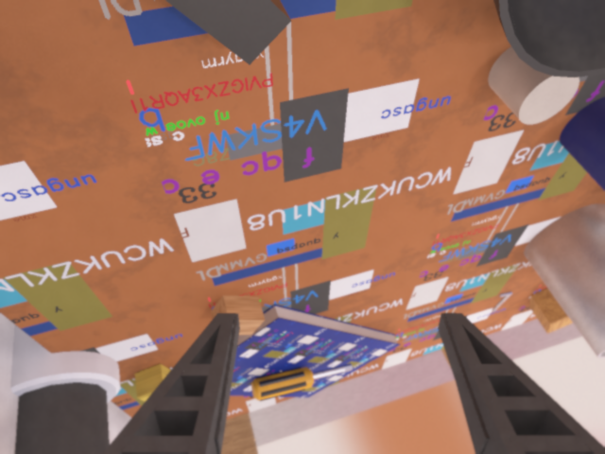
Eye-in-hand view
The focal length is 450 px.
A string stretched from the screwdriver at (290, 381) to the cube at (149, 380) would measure 143mm.
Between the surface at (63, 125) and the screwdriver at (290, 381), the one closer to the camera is the surface at (63, 125).
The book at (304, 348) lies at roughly 449mm from the camera.
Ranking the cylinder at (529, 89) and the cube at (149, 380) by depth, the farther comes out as the cube.
